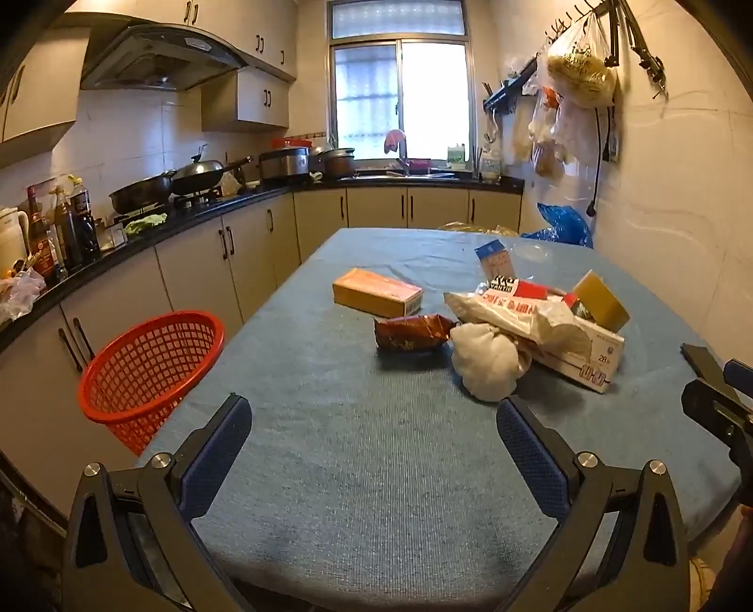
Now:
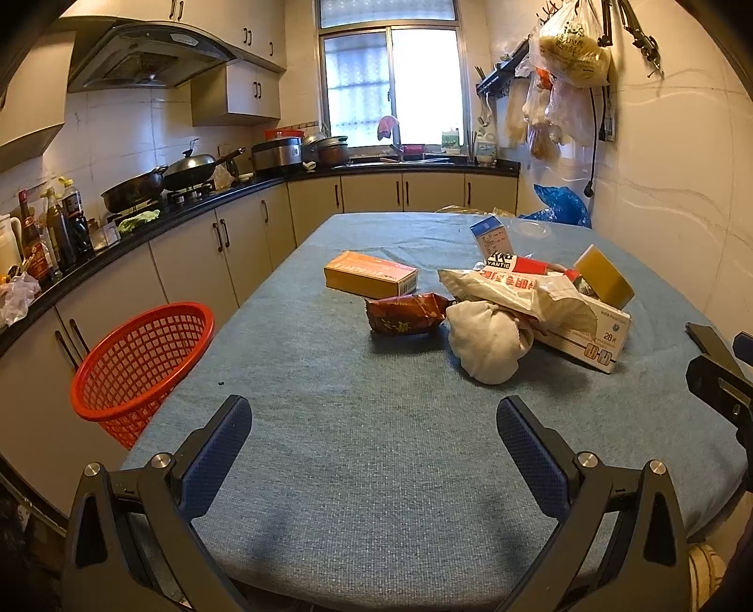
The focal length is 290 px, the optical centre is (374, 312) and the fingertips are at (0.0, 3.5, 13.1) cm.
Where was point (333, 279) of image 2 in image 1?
[341, 295]
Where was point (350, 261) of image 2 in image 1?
[358, 278]
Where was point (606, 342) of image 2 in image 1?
[601, 364]
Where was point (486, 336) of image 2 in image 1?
[487, 357]
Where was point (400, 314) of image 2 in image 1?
[407, 333]
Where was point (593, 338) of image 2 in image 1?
[588, 360]
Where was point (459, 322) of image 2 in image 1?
[462, 343]
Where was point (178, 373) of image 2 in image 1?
[189, 381]
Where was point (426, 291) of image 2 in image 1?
[430, 310]
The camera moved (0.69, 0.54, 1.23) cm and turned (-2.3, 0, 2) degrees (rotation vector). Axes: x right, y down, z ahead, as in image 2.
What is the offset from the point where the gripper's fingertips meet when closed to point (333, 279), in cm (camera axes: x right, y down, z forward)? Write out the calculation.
Match in image 1: (341, 295)
Lens distortion: small
With the camera's turn undone = (341, 295) rotated by (2.3, 0, -2) degrees = (340, 284)
Disparity in x = 340 − 333 = 7 px, too small to triangulate
Depth ≈ 33.4 cm
Right of the camera = (x − centre x) × depth ÷ focal length = (333 − 374) × 33.4 ÷ 290 = -4.7 cm
Down from the camera = (y − centre y) × depth ÷ focal length = (279 − 312) × 33.4 ÷ 290 = -3.8 cm
From the fingertips = (right, down, depth) − fingertips = (-4.7, -3.8, 33.4) − (0.0, 3.5, 13.1) = (-4.7, -7.3, 20.3) cm
If I closed now, would that point be between the fingertips? no
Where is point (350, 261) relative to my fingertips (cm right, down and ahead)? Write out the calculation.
Match in image 1: (358, 278)
Lens distortion: small
With the camera's turn undone = (358, 278) rotated by (2.3, 0, -2) degrees = (357, 267)
Disparity in x = 357 − 350 = 7 px, too small to triangulate
Depth ≈ 34.1 cm
Right of the camera ≈ -2.8 cm
Down from the camera ≈ -6.2 cm
From the fingertips = (right, down, depth) − fingertips = (-2.8, -6.2, 34.1) − (0.0, 3.5, 13.1) = (-2.8, -9.7, 21.0) cm
If I closed now, would that point be between the fingertips? no
